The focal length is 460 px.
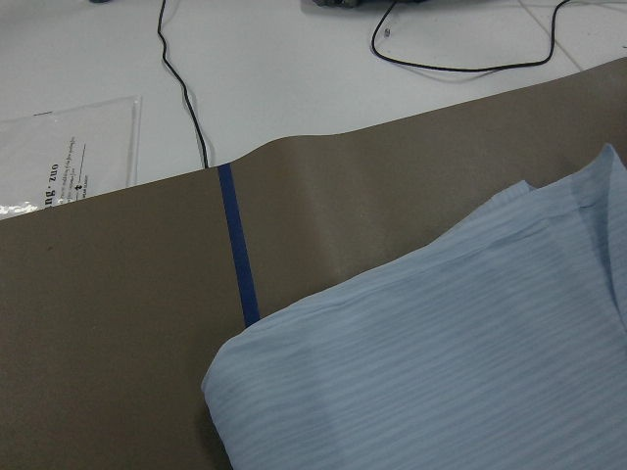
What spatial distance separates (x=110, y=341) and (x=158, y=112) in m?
0.348

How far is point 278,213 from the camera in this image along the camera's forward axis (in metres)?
0.323

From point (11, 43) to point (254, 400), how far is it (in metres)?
0.698

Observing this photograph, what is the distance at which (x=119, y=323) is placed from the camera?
0.291 metres

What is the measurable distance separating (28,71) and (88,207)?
408 mm

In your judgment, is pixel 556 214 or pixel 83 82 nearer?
pixel 556 214

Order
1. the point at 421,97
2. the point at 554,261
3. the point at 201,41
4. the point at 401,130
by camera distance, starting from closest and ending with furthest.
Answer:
the point at 554,261 → the point at 401,130 → the point at 421,97 → the point at 201,41

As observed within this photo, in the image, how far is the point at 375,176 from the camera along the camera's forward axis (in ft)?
1.092

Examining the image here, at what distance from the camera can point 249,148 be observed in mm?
505

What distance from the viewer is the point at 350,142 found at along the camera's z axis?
0.352 metres

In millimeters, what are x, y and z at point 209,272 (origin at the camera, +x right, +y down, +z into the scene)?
(-70, 23, 304)

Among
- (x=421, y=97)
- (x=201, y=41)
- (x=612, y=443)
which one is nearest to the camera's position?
(x=612, y=443)

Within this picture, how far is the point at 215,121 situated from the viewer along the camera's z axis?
53.3cm

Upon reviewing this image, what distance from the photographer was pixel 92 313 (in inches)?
11.70

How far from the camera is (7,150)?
1.768ft

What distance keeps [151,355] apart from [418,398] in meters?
0.160

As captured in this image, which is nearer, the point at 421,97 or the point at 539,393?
the point at 539,393

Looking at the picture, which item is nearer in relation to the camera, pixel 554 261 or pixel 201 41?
pixel 554 261

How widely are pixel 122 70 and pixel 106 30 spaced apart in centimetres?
10.4

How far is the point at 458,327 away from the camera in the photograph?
26.8 centimetres

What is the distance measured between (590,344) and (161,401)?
9.67 inches

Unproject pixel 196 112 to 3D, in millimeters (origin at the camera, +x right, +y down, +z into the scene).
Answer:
(-140, -150, 544)

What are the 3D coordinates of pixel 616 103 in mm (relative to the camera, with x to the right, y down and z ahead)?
(232, -103, 347)
